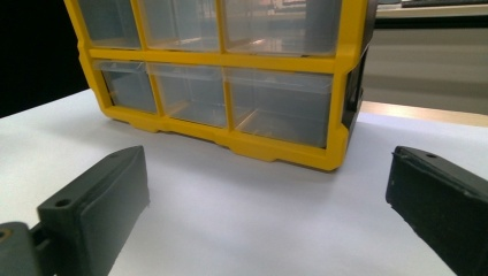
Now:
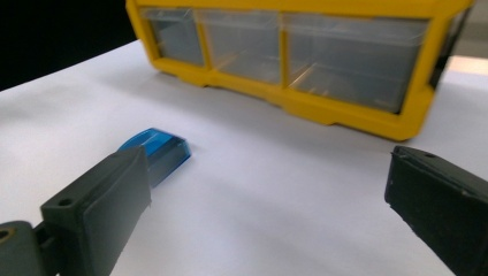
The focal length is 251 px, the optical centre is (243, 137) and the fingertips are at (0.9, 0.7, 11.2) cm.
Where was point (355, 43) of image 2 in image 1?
[285, 91]
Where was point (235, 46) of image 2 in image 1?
[186, 95]
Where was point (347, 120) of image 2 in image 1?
[286, 156]
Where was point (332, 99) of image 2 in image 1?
[272, 138]
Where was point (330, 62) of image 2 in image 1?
[270, 108]
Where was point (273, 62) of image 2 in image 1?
[221, 108]
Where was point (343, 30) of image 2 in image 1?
[274, 81]
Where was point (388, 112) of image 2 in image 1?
[317, 147]
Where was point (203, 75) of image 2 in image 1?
[155, 121]
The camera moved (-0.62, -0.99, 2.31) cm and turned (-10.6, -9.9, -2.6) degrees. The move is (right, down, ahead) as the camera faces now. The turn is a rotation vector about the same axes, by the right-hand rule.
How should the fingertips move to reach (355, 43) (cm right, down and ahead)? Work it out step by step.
In image 1: (285, 91)
Lens distortion: small, but the shift is too small to rely on once the turn is undone
Estimated depth ≈ 21.4 cm
Right of the camera = (x - centre x) · depth / focal length = (355 - 243) · 21.4 / 251 = 9.5 cm
Down from the camera = (y - centre y) · depth / focal length = (43 - 137) · 21.4 / 251 = -8.0 cm
From the fingertips = (right, down, depth) - fingertips = (9.5, -8.0, 21.4) - (0.9, 0.7, 11.2) = (8.6, -8.7, 10.2) cm
Would closing now pinch that exact spot? no
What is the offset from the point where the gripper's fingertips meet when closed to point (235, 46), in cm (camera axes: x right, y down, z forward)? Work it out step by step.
In image 1: (186, 95)
Lens distortion: small
With the camera's turn undone = (186, 95) rotated by (10.6, 9.9, 2.6) degrees = (232, 45)
Shift in x = 232 - 235 = -3 px, too small to triangulate
Estimated depth ≈ 30.2 cm
Right of the camera = (x - centre x) · depth / focal length = (235 - 243) · 30.2 / 251 = -1.0 cm
Down from the camera = (y - centre y) · depth / focal length = (46 - 137) · 30.2 / 251 = -10.9 cm
From the fingertips = (right, down, depth) - fingertips = (-1.0, -10.9, 30.2) - (0.9, 0.7, 11.2) = (-1.9, -11.6, 19.0) cm
Would closing now pinch that exact spot? no
